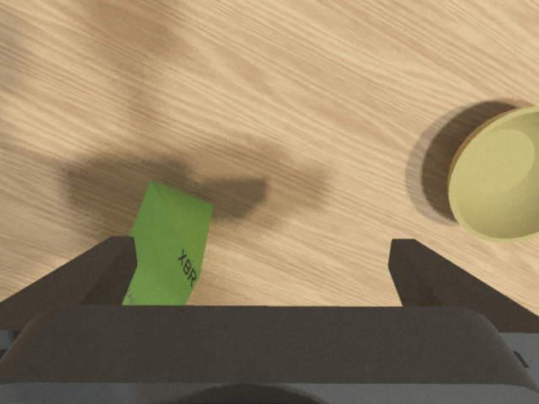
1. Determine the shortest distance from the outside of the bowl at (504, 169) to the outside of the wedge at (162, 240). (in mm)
About 134 mm.
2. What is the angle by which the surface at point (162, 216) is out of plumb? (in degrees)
About 29 degrees.
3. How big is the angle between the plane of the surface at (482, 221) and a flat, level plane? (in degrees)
About 64 degrees.
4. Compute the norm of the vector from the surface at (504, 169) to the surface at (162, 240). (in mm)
About 205 mm.
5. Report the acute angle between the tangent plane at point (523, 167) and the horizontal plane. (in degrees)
About 0 degrees.
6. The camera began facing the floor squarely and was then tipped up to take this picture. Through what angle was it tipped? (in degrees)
About 27 degrees.
